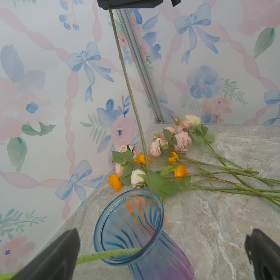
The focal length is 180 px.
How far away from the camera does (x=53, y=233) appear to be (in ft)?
2.042

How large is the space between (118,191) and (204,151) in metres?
0.328

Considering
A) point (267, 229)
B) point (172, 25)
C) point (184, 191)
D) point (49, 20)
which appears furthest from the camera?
point (172, 25)

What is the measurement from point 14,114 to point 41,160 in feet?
0.468

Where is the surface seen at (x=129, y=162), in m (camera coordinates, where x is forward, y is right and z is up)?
(0.662, -0.034, -0.079)

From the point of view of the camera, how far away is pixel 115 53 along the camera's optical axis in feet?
2.481

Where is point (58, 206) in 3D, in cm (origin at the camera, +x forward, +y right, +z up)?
(63.4, -26.3, -20.9)

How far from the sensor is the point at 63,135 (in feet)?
2.069

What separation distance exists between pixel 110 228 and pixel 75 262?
0.180 meters

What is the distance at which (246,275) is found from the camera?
1.019 feet

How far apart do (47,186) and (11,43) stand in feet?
1.291

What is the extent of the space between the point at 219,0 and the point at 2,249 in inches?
36.17

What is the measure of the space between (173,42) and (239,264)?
2.301 feet

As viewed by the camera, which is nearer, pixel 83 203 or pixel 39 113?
pixel 39 113

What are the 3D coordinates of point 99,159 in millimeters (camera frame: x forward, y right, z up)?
(736, -153, -73)

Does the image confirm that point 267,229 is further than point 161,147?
No

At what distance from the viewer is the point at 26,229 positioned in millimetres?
570

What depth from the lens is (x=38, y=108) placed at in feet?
1.886

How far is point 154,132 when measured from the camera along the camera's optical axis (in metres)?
0.853

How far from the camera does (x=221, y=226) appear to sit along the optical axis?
39.5cm

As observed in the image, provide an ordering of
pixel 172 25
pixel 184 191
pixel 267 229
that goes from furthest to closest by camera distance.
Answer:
pixel 172 25, pixel 184 191, pixel 267 229

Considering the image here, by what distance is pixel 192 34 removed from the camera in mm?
628
